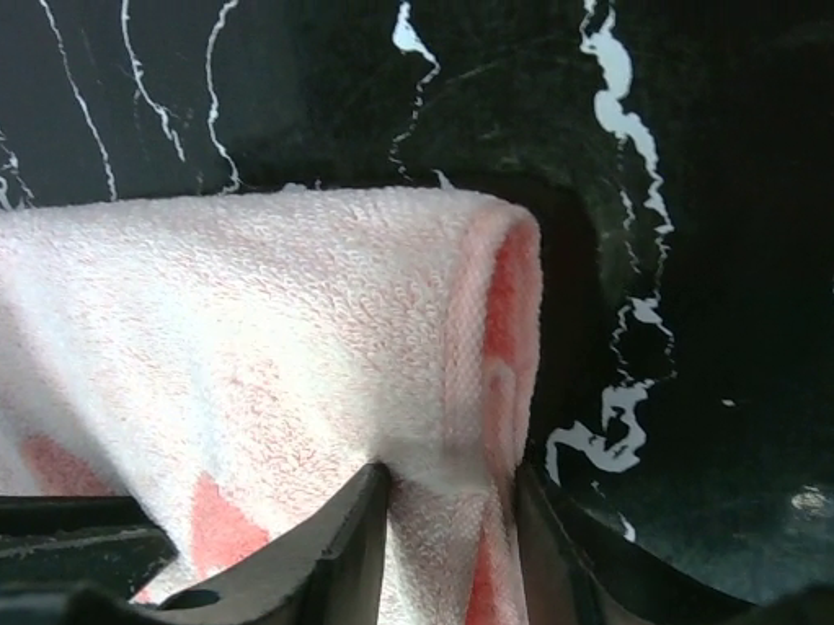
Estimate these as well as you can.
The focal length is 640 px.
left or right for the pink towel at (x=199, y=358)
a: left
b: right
a
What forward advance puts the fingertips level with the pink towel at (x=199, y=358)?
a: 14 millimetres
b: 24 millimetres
b
